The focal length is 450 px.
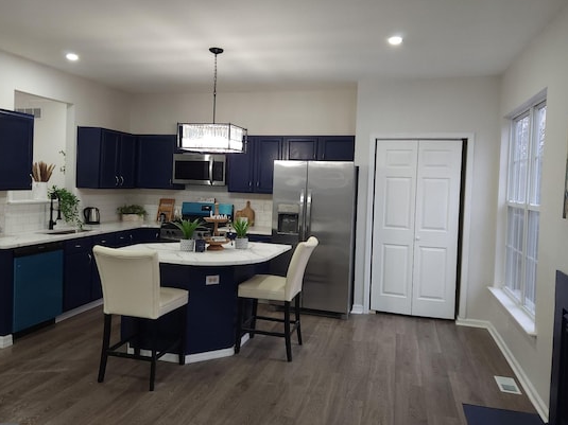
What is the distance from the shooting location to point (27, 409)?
2853mm

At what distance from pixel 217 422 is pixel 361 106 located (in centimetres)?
362

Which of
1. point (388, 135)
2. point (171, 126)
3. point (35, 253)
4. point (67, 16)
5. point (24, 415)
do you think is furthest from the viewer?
point (171, 126)

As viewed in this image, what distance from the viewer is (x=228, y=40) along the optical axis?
12.5 feet

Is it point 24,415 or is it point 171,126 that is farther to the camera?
point 171,126

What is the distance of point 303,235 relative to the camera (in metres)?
5.13

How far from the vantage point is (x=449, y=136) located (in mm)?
4884

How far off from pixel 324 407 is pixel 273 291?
998 millimetres

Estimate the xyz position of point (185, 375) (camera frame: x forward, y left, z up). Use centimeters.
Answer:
(343, 74, -122)

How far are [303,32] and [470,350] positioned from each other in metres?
3.18

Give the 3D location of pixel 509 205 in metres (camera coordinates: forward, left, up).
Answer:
(4.48, -2.20, 0.08)

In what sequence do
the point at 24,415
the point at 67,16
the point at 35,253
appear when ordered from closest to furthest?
1. the point at 24,415
2. the point at 67,16
3. the point at 35,253

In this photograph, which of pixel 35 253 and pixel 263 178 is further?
pixel 263 178

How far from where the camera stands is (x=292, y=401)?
3129 millimetres

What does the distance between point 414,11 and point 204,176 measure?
3.61 m

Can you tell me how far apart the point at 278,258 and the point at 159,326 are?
1868 millimetres

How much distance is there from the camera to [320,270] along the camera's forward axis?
5.14 m

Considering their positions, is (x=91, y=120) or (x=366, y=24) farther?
(x=91, y=120)

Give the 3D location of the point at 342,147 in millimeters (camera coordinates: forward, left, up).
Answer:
(5527, -712, 792)

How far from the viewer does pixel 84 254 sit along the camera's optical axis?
15.7 ft

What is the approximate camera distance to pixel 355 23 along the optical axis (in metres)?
3.31

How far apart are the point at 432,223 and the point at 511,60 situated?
1.81 meters

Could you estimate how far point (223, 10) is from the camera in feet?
10.3
